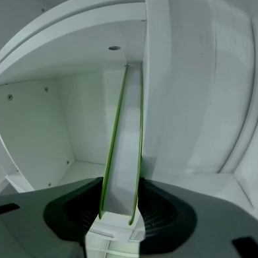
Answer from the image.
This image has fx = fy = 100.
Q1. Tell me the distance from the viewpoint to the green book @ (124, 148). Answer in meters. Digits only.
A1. 0.107

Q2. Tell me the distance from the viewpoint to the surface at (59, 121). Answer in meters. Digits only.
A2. 0.335

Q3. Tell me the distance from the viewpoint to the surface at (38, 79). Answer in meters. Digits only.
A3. 0.211

